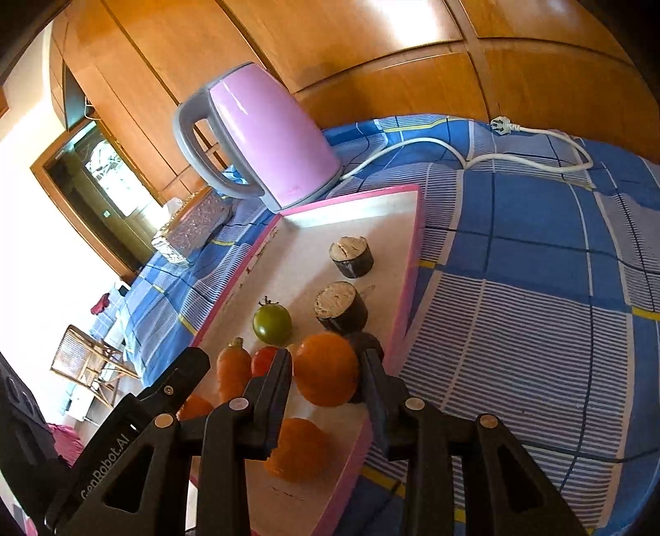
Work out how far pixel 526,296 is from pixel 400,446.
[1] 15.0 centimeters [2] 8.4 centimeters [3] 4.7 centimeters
1
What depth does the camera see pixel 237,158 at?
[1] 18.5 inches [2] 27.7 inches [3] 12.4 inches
3
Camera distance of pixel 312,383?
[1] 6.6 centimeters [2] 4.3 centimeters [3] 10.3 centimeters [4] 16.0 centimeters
3
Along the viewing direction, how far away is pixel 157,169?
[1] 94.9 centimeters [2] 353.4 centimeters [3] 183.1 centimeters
1
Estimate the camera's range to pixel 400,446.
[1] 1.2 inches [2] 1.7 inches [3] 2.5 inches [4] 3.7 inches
3
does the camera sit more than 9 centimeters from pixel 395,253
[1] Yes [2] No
1
